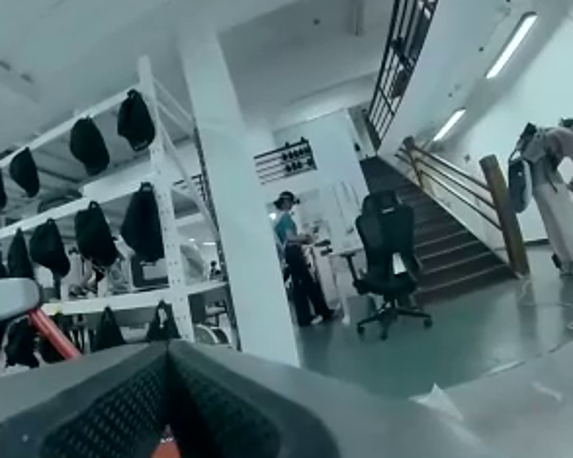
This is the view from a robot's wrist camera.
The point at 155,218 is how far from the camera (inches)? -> 36.6 in.
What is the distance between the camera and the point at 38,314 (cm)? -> 17.0 cm.
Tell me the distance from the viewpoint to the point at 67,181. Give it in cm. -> 151.9 cm.
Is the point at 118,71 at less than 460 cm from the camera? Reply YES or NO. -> YES.
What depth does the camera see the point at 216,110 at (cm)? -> 150.0 cm.
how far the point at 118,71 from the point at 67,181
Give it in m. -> 1.101 m.
